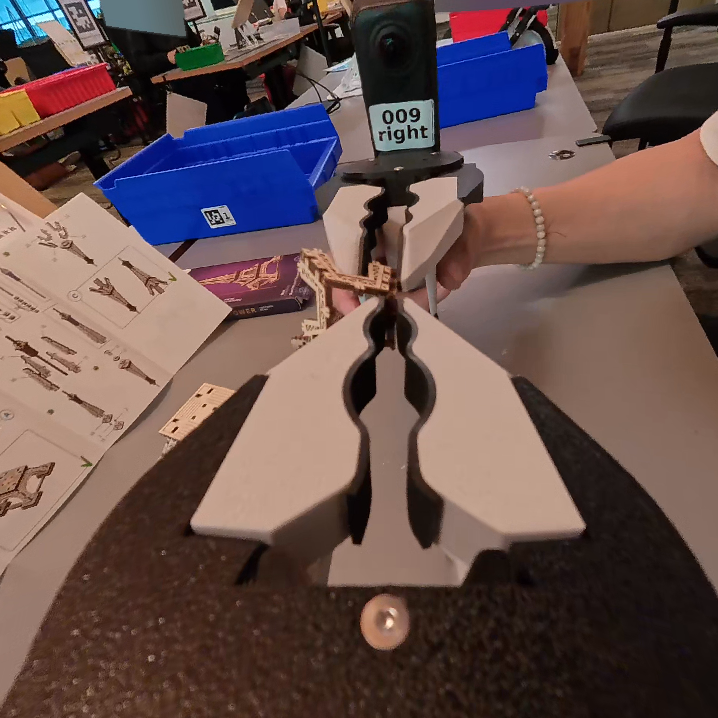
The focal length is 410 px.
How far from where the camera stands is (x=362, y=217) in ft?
0.60

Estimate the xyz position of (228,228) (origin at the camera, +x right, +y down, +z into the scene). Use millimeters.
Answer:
(-185, -189, 588)

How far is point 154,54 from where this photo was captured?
3.03 metres

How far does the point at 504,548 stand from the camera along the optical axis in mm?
63

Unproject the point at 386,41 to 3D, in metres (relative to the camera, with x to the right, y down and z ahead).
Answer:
(0.015, -0.172, 0.211)

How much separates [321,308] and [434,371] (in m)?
0.06

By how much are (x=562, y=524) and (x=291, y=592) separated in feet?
0.14

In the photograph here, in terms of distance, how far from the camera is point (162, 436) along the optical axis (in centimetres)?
34.2

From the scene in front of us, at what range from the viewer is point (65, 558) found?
285mm

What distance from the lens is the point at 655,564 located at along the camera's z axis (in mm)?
58

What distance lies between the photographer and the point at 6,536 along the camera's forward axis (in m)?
0.29

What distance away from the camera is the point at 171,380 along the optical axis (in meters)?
0.39

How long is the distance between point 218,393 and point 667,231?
0.39 m

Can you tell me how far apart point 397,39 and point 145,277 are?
30.2 cm

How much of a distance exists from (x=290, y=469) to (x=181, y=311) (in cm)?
37.1

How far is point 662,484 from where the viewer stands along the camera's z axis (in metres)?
0.22

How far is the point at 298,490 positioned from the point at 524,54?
0.85 meters

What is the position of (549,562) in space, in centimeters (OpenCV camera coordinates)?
(2.8, 3.0, 6.0)
